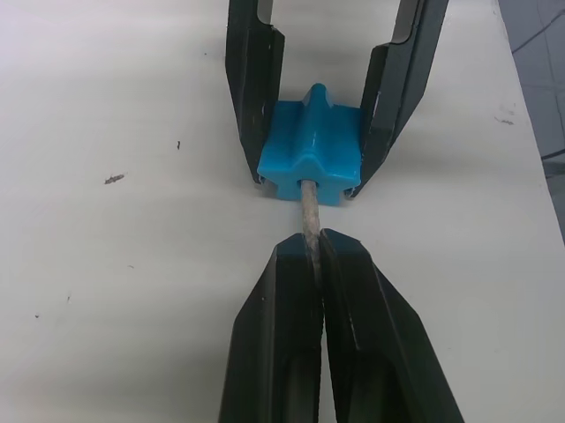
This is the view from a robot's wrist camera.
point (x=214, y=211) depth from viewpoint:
4.6in.
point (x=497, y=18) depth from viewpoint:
6.0in.
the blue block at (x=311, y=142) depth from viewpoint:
4.0in.
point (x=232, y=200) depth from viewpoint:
4.6in.
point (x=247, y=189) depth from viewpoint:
4.7in.
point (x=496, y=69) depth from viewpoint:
5.5in.
